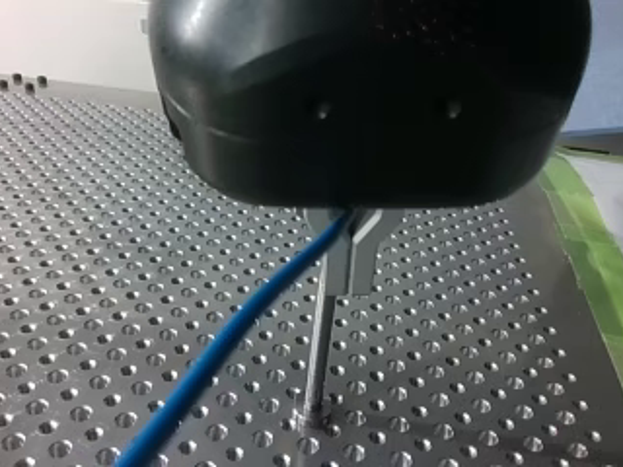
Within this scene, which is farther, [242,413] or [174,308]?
[174,308]

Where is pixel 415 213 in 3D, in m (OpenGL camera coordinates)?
(0.082, 0.016, -0.466)

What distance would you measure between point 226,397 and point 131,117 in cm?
40.3

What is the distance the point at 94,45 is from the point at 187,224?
0.786 metres

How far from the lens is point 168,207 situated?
1.429 ft

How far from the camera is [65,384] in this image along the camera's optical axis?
27.1cm

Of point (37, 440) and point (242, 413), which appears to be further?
point (242, 413)

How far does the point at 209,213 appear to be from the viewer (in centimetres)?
43.5

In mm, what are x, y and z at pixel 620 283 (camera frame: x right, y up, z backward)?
(207, -33, -400)

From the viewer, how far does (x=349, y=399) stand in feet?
0.912

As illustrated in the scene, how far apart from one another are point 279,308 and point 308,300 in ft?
0.074

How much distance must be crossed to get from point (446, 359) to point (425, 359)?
0.040ft

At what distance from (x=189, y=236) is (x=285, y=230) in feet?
0.221

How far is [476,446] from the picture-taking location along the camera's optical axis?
0.260m

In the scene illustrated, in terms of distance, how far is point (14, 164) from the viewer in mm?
478

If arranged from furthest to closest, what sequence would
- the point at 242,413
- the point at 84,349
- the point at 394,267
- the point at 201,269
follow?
the point at 394,267
the point at 201,269
the point at 84,349
the point at 242,413

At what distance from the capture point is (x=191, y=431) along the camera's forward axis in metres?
0.253

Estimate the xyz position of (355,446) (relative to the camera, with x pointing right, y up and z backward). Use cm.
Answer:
(1.9, -9.3, -25.5)

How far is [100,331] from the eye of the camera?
1.002ft

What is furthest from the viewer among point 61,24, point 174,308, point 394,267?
point 61,24

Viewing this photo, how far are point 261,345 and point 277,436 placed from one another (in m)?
0.062

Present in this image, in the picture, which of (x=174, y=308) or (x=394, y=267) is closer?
(x=174, y=308)

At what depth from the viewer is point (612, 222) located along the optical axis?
0.486 m
